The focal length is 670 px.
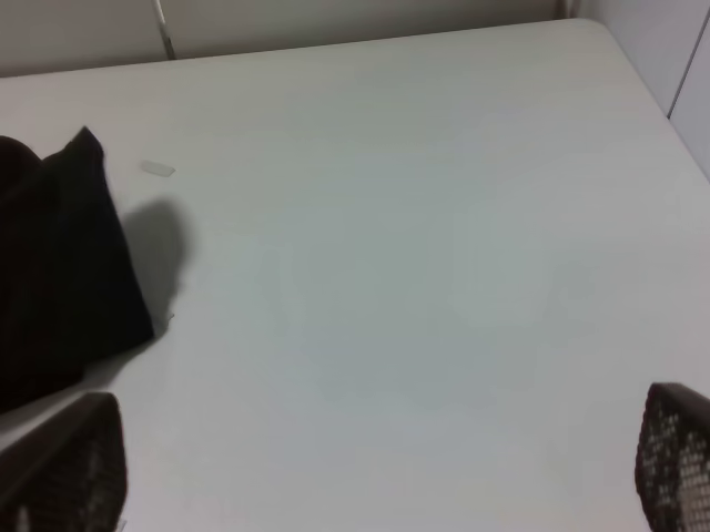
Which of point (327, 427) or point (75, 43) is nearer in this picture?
point (327, 427)

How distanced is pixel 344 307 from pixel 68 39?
420mm

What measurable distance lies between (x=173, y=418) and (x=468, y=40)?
46.9 centimetres

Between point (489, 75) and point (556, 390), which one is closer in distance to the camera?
point (556, 390)

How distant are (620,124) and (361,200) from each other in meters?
0.240

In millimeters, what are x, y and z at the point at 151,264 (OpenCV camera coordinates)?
(-151, -2, 496)

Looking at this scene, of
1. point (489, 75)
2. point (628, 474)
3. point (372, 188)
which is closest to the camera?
point (628, 474)

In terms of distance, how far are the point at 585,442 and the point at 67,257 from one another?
337 millimetres

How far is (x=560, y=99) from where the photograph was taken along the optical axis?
0.613 m

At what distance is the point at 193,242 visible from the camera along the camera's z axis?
20.05 inches

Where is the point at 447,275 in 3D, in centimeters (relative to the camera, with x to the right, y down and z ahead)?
(6.4, 0.6, 48.2)

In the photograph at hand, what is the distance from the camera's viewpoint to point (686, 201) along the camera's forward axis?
524 millimetres

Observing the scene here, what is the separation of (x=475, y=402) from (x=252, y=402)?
5.42 inches

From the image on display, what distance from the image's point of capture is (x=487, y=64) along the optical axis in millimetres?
650

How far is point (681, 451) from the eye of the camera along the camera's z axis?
101 mm

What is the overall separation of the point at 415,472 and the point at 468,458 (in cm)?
3.2

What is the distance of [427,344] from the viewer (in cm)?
44.5

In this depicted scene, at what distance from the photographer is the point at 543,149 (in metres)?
0.569

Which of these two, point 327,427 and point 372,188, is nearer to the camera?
point 327,427

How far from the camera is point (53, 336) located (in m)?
0.426

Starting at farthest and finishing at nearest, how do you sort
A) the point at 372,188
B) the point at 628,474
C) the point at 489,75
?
the point at 489,75 → the point at 372,188 → the point at 628,474

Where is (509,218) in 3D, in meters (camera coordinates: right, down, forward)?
(0.116, -0.037, 0.517)

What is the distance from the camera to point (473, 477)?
0.385m
